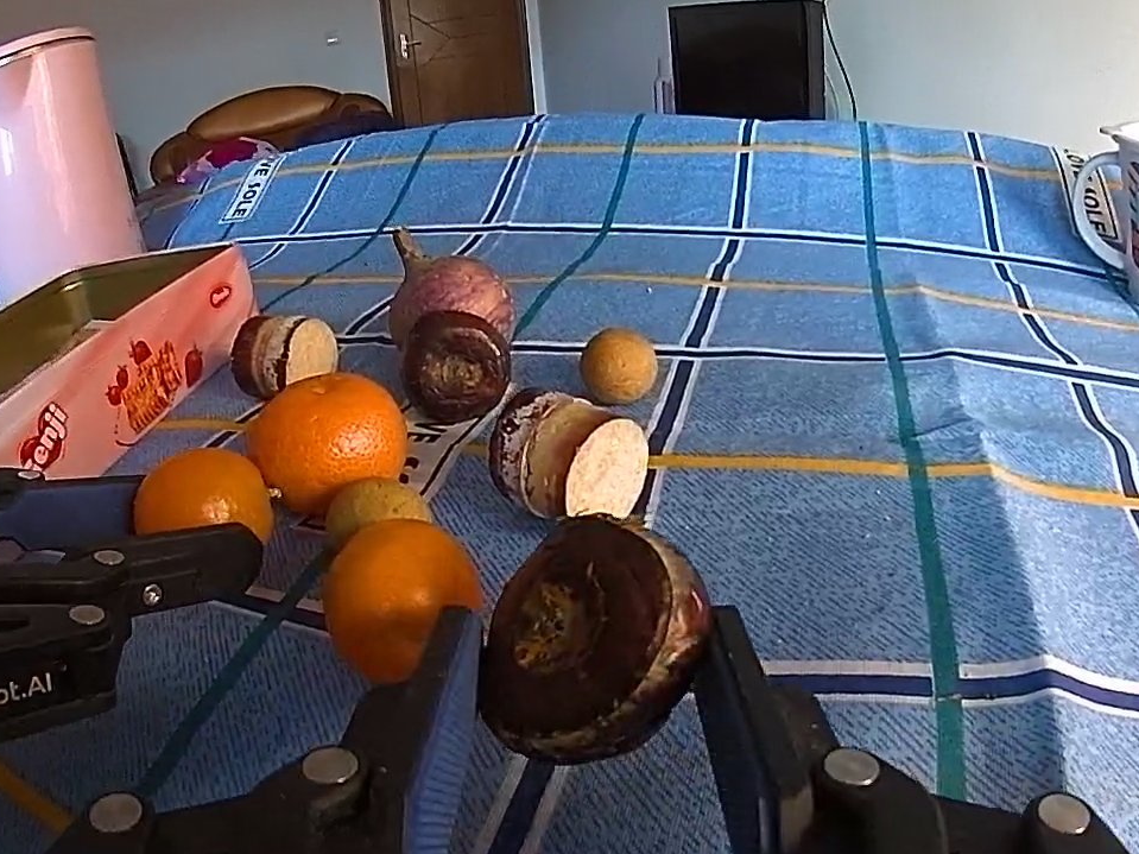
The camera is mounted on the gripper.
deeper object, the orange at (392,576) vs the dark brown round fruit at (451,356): dark brown round fruit
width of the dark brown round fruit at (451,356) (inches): 1.4
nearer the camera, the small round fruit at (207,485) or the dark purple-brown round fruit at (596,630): dark purple-brown round fruit
